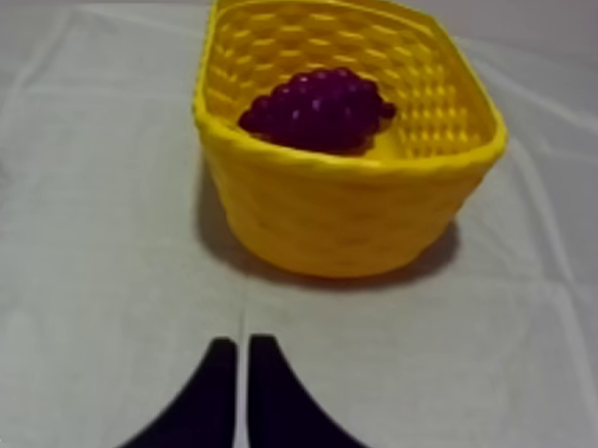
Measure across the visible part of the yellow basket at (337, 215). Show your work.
Physical size ≈ 15.4 cm
Opposite edges: (194, 106), (490, 165)
Size in pixels = √((490 - 194)² + (165 - 106)²) = 302 px
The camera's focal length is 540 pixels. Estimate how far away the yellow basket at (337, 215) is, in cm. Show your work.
Depth = focal length × physical size / size in pixels = 540 × 15.4 / 302 = 27.5 cm
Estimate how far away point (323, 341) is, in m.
0.30
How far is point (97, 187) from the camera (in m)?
0.37
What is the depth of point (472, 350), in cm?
30.0
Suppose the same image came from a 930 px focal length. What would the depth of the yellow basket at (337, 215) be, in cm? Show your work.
Depth = focal length × physical size / size in pixels = 930 × 15.4 / 302 = 47.4 cm
